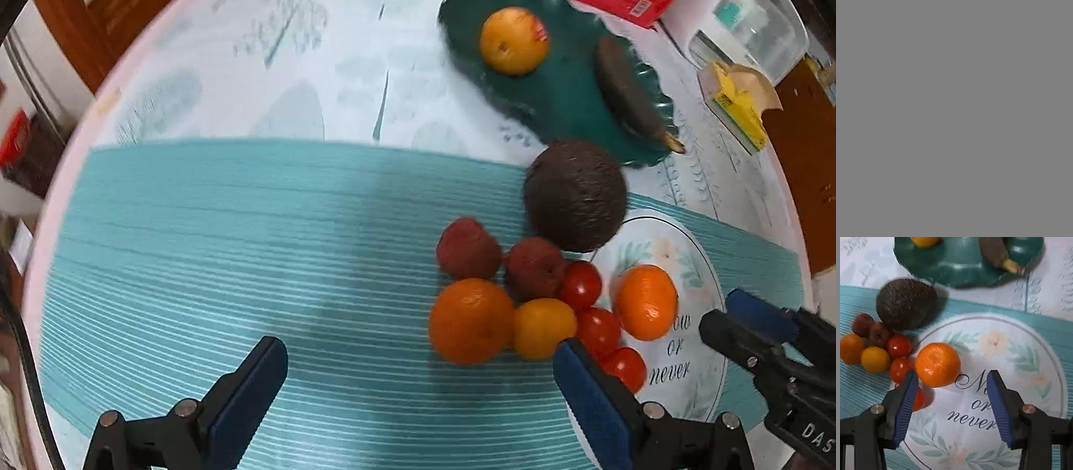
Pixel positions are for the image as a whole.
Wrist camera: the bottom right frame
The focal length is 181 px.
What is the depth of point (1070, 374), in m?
0.170
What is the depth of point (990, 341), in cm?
20.2
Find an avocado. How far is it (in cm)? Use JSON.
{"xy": [907, 304], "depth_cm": 18.4}
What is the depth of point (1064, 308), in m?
0.201
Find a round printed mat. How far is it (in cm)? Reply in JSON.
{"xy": [1023, 382], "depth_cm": 17.8}
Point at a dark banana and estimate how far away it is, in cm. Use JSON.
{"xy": [996, 239], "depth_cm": 21.6}
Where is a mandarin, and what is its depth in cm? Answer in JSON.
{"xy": [938, 365], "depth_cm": 16.6}
